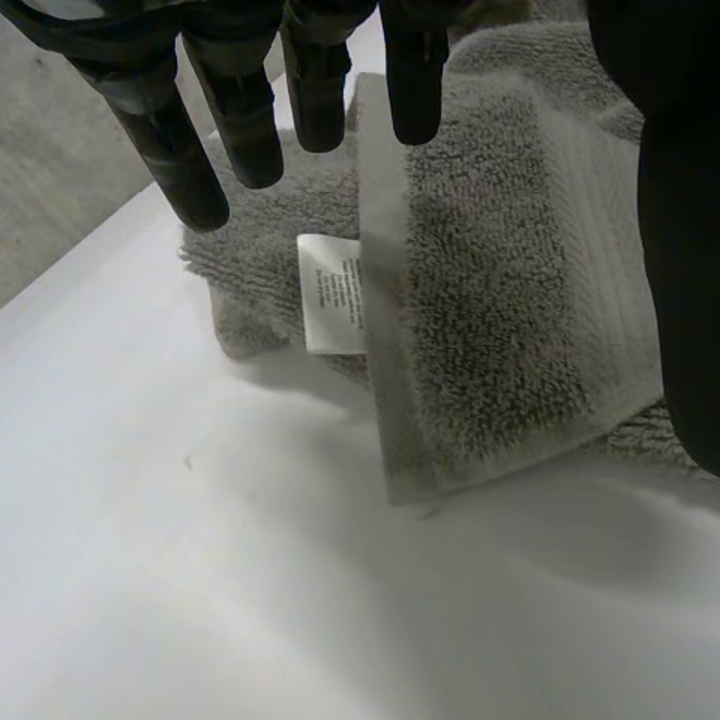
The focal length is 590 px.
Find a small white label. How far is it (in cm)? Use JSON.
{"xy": [332, 276], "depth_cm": 20.0}
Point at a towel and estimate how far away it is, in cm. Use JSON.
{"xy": [512, 359], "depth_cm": 17.1}
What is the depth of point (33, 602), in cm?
22.3
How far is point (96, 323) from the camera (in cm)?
42.0
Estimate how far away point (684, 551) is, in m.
0.130
